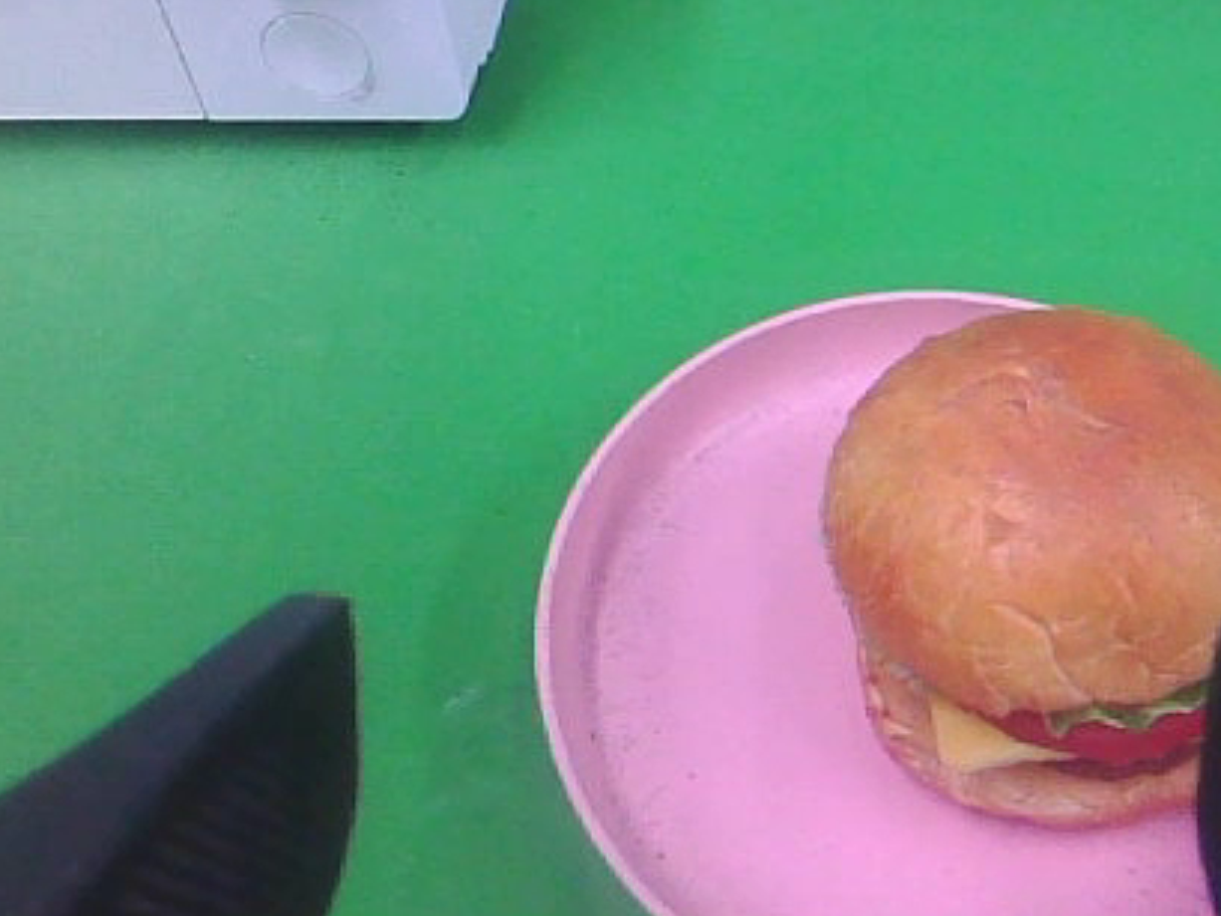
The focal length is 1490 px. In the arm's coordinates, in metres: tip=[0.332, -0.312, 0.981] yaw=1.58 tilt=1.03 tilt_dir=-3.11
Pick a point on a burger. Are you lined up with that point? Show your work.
Burger: pixel (1049, 523)
Spot straight below the gripper: below the picture
Offset right in the picture ≈ 0.051 m
Offset up in the picture ≈ 0.108 m
Picture right, in the arm's axes = (cos(yaw), sin(yaw)) = (cos(1.58), sin(1.58)) = (-0.009, 1.000)
Picture up, in the arm's axes = (-sin(yaw), cos(yaw)) = (-1.000, -0.009)
Move = offset right * picture right + offset up * picture up = 0.051 * (-0.009, 1.000) + 0.108 * (-1.000, -0.009) = (-0.108, 0.050) m
New position = tip + move = (0.332, -0.312) + (-0.108, 0.050) = (0.224, -0.262) m
Distance to move = sqrt((-0.108)^2 + 0.050^2) = 0.119 m
Lined up (within 0.02 m)? 0.119 >= 0.02, so no
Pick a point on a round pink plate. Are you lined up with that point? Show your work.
Round pink plate: pixel (706, 708)
Spot straight below the gripper: below the picture
Offset right in the picture ≈ -0.025 m
Offset up in the picture ≈ 0.109 m
Picture right, in the arm's axes = (cos(yaw), sin(yaw)) = (cos(1.58), sin(1.58)) = (-0.009, 1.000)
Picture up, in the arm's axes = (-sin(yaw), cos(yaw)) = (-1.000, -0.009)
Move = offset right * picture right + offset up * picture up = -0.025 * (-0.009, 1.000) + 0.109 * (-1.000, -0.009) = (-0.109, -0.026) m
New position = tip + move = (0.332, -0.312) + (-0.109, -0.026) = (0.223, -0.338) m
Distance to move = sqrt((-0.109)^2 + (-0.026)^2) = 0.112 m
Lined up (within 0.02 m)? 0.112 >= 0.02, so no
